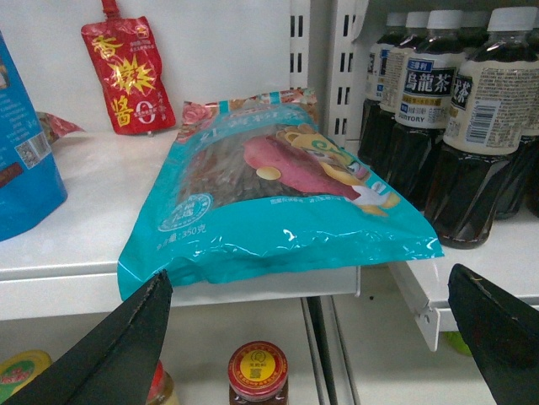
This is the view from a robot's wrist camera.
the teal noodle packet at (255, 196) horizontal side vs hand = left
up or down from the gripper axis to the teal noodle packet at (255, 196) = down
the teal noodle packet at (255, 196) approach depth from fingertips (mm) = 139
